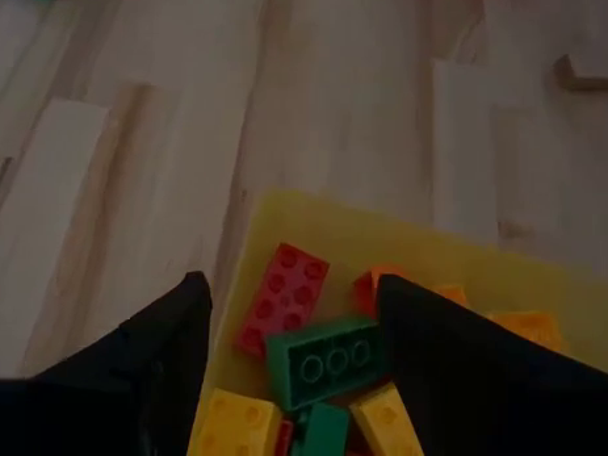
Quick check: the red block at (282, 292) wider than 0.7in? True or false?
true
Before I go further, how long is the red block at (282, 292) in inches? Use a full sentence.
At its longest, the red block at (282, 292) measures roughly 2.4in.
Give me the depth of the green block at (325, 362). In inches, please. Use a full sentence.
The depth of the green block at (325, 362) is 8.2in.
